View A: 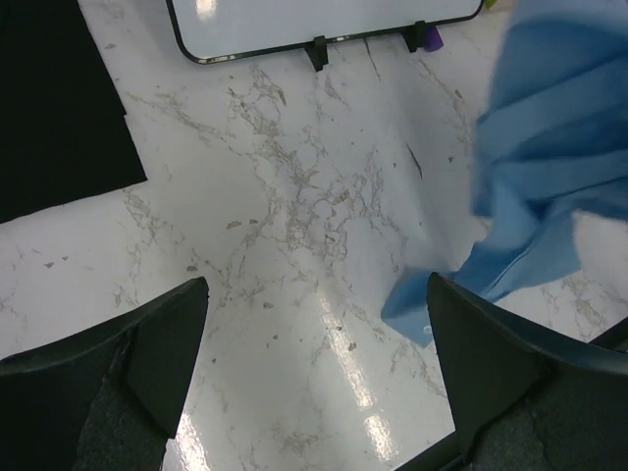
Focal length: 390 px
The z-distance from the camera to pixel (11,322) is 333 millimeters.
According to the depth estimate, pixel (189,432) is 360 millimeters from the camera.
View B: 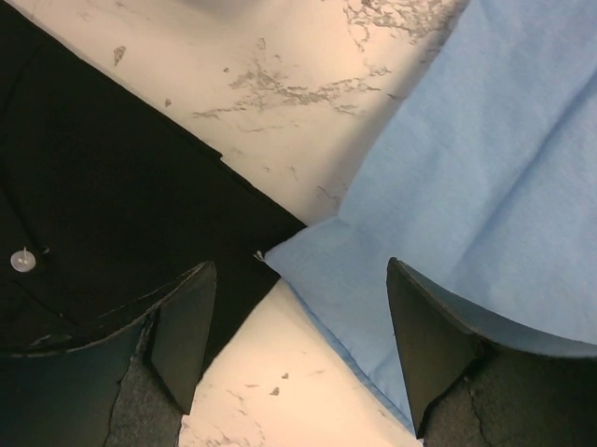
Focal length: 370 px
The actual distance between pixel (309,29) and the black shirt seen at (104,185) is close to 147 millimeters.
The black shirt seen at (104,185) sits 204 millimeters from the camera.
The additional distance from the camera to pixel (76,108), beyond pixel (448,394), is 109 millimeters.
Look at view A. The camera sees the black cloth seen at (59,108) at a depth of 366 millimeters.
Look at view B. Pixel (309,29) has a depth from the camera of 211 millimeters.
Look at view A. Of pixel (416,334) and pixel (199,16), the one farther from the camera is pixel (416,334).
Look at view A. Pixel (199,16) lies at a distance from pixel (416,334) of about 407 millimeters.
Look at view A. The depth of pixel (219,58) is 403 millimeters.
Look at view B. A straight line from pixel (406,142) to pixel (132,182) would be 162 millimeters long.
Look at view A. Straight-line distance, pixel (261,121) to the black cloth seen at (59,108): 197 millimeters.
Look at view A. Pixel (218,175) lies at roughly 410 millimeters from the camera.
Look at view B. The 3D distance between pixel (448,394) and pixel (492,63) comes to 203 millimeters.
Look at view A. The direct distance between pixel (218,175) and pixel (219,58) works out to 123 millimeters.
